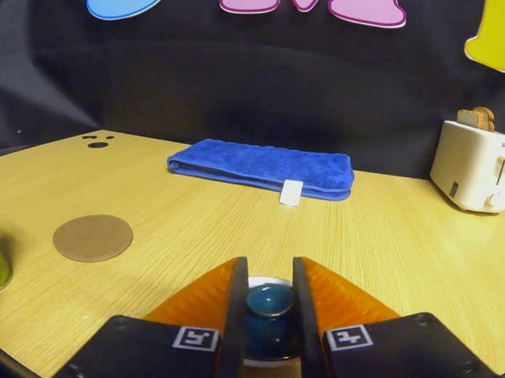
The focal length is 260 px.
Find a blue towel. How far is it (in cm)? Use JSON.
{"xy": [222, 161], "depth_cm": 51.1}
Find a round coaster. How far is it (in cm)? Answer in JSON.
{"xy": [93, 238], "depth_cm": 22.7}
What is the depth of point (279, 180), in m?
0.452
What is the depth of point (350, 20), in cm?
43.3
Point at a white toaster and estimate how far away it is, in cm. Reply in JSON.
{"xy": [477, 163], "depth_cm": 34.9}
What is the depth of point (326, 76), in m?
0.507
